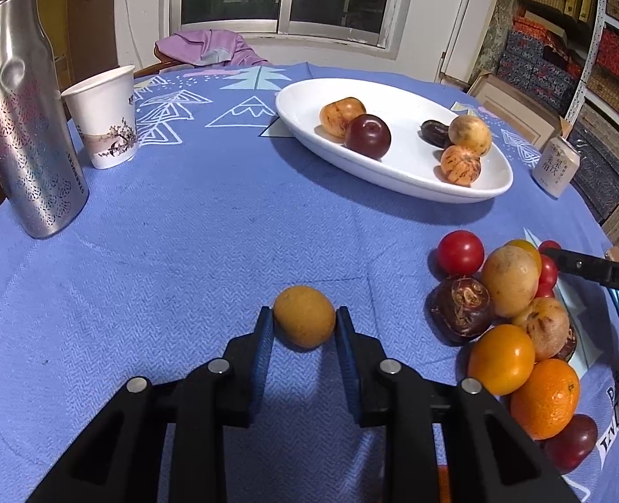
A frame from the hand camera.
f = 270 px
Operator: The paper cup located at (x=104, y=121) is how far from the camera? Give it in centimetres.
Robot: 15.9cm.
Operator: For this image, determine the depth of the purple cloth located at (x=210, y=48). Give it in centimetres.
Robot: 72.5cm.
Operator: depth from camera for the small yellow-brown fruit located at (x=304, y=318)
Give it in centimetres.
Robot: 11.0cm.
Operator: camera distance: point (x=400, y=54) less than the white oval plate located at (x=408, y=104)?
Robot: No.
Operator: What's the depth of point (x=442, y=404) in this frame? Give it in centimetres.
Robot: 6.5cm.
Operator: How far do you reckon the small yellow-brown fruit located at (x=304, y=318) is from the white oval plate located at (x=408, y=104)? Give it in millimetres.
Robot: 342mm.
